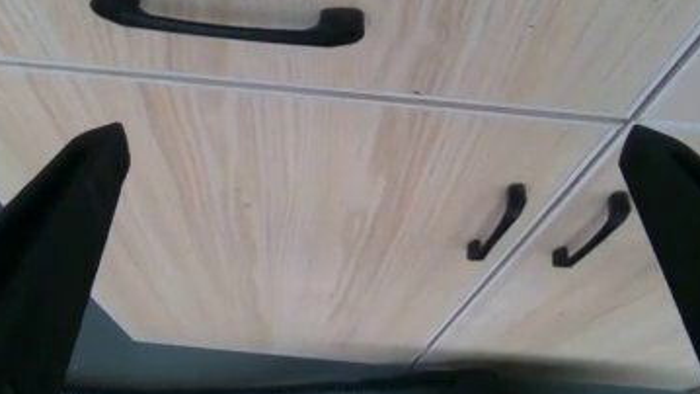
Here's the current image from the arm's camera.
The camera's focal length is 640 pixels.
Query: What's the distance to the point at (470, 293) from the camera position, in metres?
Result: 0.651 m from the camera.
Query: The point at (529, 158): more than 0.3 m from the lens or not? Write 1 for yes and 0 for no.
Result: 1
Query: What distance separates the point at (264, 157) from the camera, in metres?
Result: That's 0.423 m.
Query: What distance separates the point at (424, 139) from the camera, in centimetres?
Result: Maybe 39.4 cm.
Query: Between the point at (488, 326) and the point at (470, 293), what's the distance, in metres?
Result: It comes to 0.131 m.
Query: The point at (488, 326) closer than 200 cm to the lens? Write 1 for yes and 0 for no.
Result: 1
